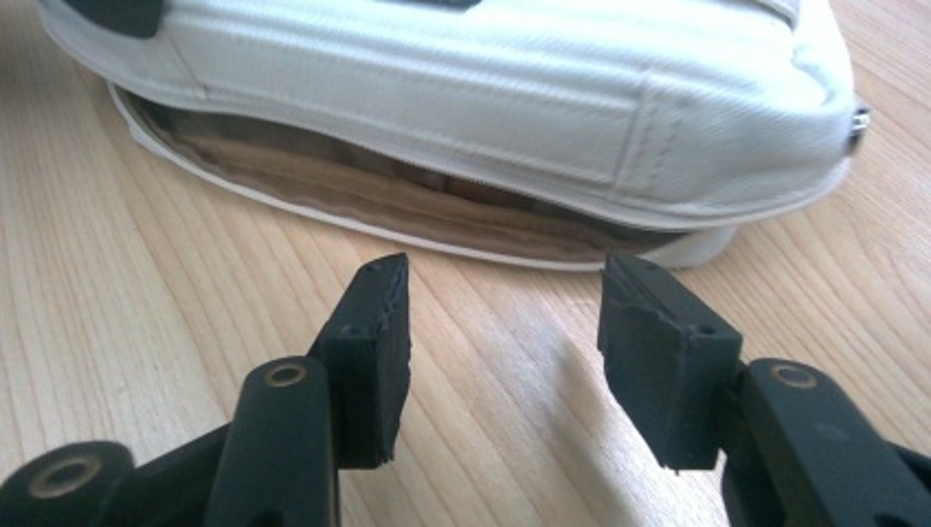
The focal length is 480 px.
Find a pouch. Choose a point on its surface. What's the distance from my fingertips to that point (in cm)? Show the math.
Where the fingertips would meet: at (502, 290), depth ≈ 11.2 cm
Pouch: at (495, 75), depth ≈ 9.8 cm
Forward = object depth - fingertip depth = 9.8 - 11.2 = -1.4 cm
Right of the fingertips ≈ -0.3 cm
Down from the fingertips ≈ -4.5 cm
Straight-line distance = sqrt(forward^2 + right^2 + down^2) = sqrt((-1.4)^2 + (-0.3)^2 + (-4.5)^2) = 4.7 cm
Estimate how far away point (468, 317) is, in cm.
13.4
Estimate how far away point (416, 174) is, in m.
0.14
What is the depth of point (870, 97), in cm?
16.2
